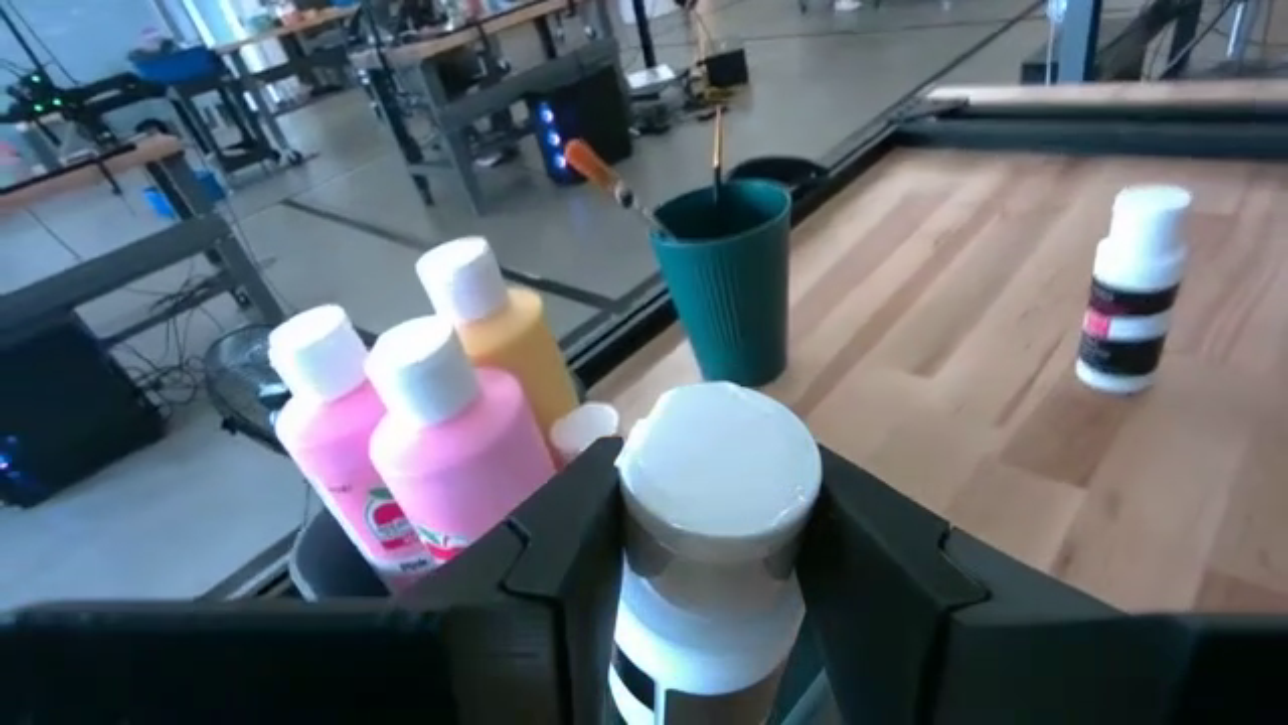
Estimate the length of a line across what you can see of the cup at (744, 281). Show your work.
Actual size ~ 6.8 cm
Endpoints: (665, 280), (788, 283)
Size in the image = sqrt((788 - 665)**2 + (283 - 280)**2) = 123 px
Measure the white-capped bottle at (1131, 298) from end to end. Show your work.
Actual size ~ 10.0 cm
Endpoints: (1111, 391), (1156, 186)
Size in the image = sqrt((1156 - 1111)**2 + (391 - 186)**2) = 210 px
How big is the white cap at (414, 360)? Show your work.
Actual size ~ 3.2 cm
Endpoints: (397, 325), (443, 419)
Size in the image = sqrt((443 - 397)**2 + (419 - 325)**2) = 105 px
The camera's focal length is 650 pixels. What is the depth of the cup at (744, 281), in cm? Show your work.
Depth = focal length * actual size / size in the image = 650 * 6.8 / 123 = 35.9 cm
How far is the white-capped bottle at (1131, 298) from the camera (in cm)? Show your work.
Depth = focal length * actual size / size in the image = 650 * 10.0 / 210 = 31.0 cm
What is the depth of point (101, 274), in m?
2.27
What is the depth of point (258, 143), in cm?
494.4
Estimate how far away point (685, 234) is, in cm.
39.3
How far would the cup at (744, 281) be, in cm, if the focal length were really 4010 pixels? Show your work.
Depth = focal length * actual size / size in the image = 4010 * 6.8 / 123 = 221.7 cm
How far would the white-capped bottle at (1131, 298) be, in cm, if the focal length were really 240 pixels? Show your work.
Depth = focal length * actual size / size in the image = 240 * 10.0 / 210 = 11.4 cm
